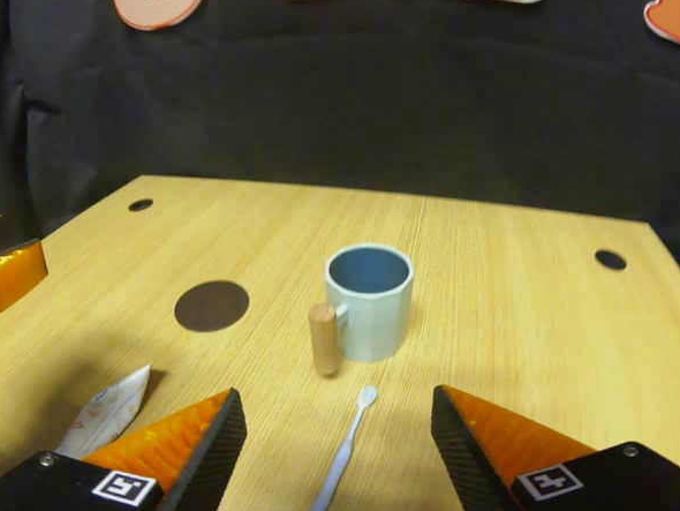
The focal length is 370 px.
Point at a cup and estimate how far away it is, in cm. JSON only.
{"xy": [367, 271], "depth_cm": 35.2}
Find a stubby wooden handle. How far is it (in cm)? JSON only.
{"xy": [320, 315], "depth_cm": 27.6}
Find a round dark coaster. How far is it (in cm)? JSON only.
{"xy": [213, 303], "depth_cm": 40.9}
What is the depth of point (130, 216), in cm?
63.6
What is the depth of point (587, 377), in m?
0.270
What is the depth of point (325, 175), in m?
0.685
